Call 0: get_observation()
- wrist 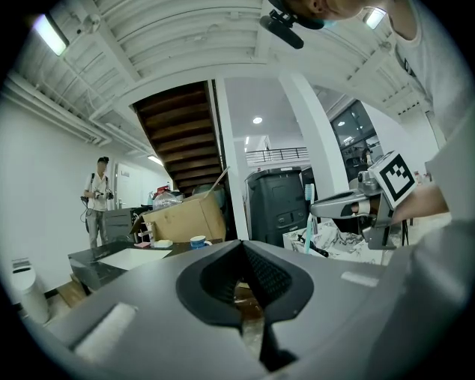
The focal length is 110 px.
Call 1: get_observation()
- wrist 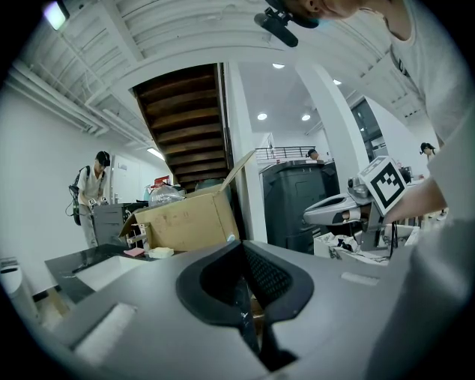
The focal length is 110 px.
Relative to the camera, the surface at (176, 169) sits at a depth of 88.7 inches.
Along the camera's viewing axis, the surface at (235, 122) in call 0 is 199.9 inches out.
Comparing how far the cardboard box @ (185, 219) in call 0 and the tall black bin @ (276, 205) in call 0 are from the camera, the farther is the tall black bin.
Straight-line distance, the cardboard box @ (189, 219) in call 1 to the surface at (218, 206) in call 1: 6.2 inches.
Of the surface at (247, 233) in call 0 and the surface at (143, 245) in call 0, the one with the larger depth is the surface at (247, 233) in call 0.
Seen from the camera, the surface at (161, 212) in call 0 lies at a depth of 27.6 inches.
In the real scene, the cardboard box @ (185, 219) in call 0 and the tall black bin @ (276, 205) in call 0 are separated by 29.5 inches, point to point.
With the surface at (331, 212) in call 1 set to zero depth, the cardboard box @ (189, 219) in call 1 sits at 13.9 inches.
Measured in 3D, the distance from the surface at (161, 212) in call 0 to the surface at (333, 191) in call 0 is 52.6 inches.
